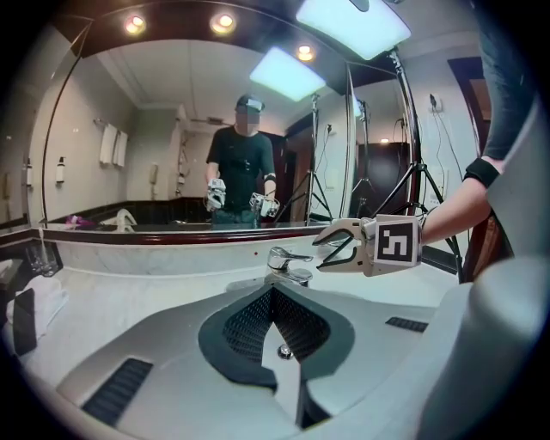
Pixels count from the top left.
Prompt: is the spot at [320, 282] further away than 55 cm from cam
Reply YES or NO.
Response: NO

